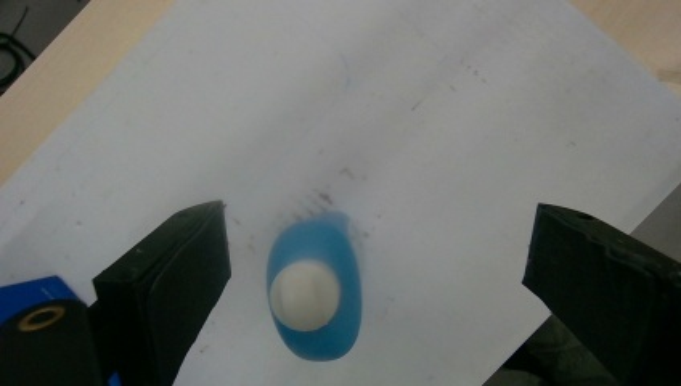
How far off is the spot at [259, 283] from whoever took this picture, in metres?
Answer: Approx. 0.352 m
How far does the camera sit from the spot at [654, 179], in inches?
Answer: Approx. 13.2 in
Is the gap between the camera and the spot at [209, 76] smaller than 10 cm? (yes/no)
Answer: No
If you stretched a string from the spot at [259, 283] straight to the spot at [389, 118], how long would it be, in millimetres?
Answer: Approx. 213 mm
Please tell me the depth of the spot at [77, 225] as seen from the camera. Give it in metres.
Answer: Approx. 0.366 m
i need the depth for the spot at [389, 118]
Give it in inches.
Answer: Approx. 13.9 in
